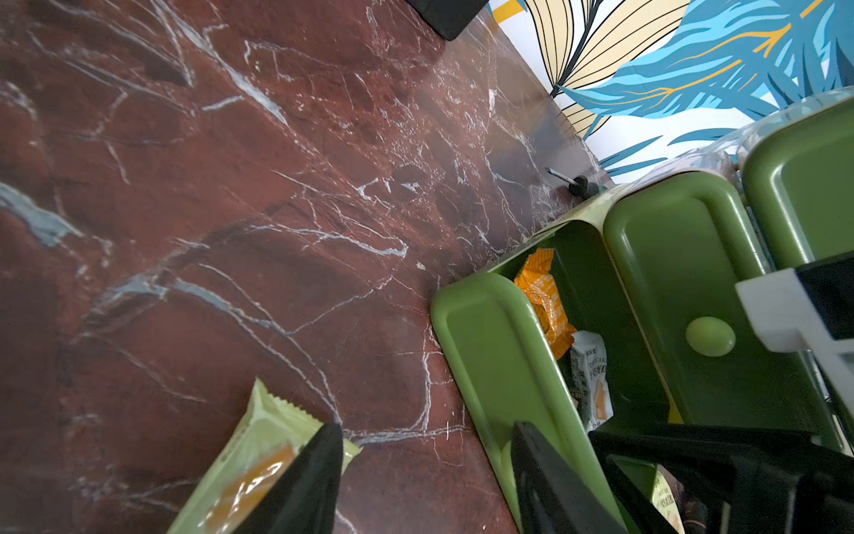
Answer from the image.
Input: What's the along-axis gap between the gripper tips and the small pale-green round plastic knob at <710, 336>? (Unit: centimeters) Return JSON.
Output: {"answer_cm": 9.4}
Input: Does the direction the gripper faces take it within 3 centimetres of the pale green packet at <274, 423>? Return JSON.
Output: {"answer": false}
Input: How far to go forward till I'm level with the pale green packet at <274, 423>? (Unit: centimeters) Return JSON.
Output: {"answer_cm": 1.3}
Input: What's the remaining forward stroke to the orange cookie packet at <535, 281>? (Unit: centimeters) Return JSON.
Output: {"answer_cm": 15.0}
Input: Should the end effector go left or right so it's aligned with the small pale-green round plastic knob at <710, 336>? Return JSON.
Output: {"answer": "right"}
Input: Which way must you shift to be aligned with the orange cookie packet at <535, 281>: left or right? Return JSON.
Output: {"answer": "right"}
